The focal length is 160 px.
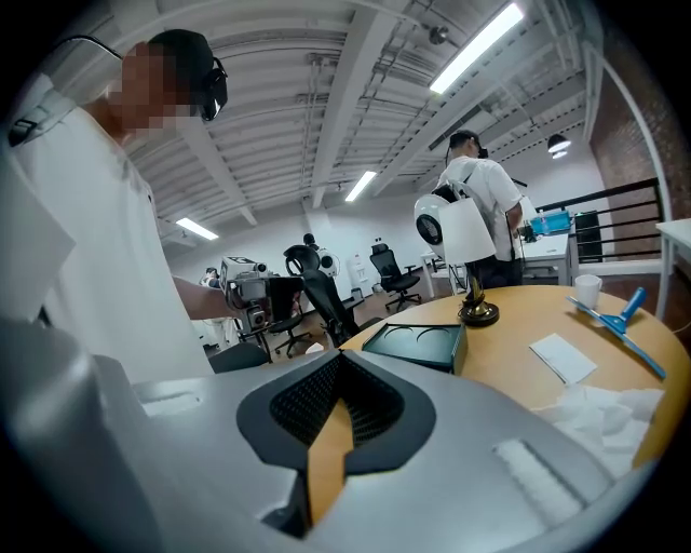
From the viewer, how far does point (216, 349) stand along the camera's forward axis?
313.4 centimetres

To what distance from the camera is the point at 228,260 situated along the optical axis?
0.238 meters

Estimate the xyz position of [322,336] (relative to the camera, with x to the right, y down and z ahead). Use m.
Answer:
(-0.405, 1.064, 2.626)

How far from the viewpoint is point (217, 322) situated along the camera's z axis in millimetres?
2438

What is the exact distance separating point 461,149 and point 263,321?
109.0cm

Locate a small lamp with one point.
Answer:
(475,312)

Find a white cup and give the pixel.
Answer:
[588,288]

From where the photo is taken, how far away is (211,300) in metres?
0.306

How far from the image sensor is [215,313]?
1.031 ft

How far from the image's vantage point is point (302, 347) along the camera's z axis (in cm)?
239.5

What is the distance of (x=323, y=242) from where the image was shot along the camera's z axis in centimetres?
403.5

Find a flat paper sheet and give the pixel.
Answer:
(560,355)

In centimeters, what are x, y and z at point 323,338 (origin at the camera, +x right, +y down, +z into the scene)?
(-37.6, 107.0, 254.8)

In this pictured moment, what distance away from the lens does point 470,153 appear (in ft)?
2.008

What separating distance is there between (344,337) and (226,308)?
2.304 ft

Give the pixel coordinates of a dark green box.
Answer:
(420,347)
